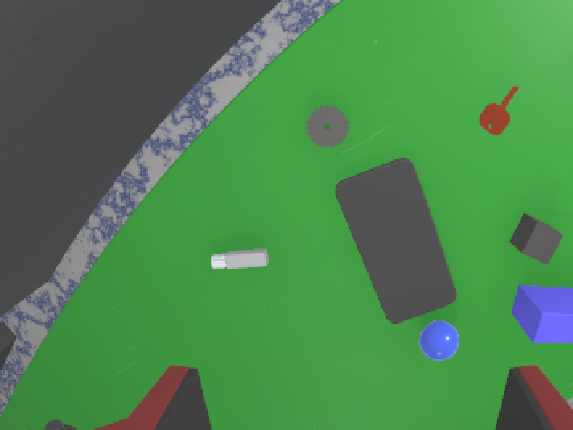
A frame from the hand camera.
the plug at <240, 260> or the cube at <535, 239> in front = The cube.
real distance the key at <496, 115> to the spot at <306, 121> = 16.8 cm.
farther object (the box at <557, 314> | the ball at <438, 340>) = The ball.
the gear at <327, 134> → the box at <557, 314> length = 26.1 cm.
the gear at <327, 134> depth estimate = 33.7 cm.
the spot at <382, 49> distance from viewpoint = 32.1 cm.
